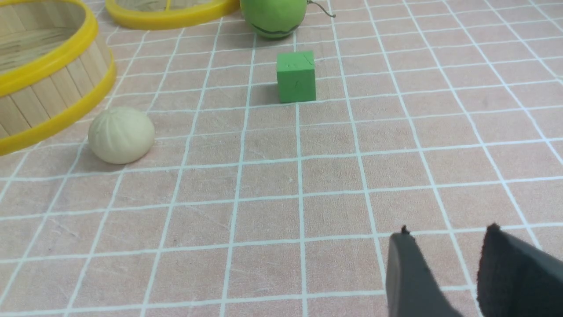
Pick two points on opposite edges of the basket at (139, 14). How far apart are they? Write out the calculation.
Physical size ≈ 15.9 cm
Edges: (110, 15), (226, 15)
Size in the image = 226 − 110 = 116 px
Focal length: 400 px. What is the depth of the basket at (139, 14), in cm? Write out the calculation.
Distance = focal length × physical size ÷ size in the image = 400 × 15.9 ÷ 116 = 54.8 cm
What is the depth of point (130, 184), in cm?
32.1
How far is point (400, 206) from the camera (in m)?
0.279
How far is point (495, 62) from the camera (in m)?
0.396
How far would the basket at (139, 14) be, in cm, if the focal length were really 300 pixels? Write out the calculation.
Distance = focal length × physical size ÷ size in the image = 300 × 15.9 ÷ 116 = 41.1 cm
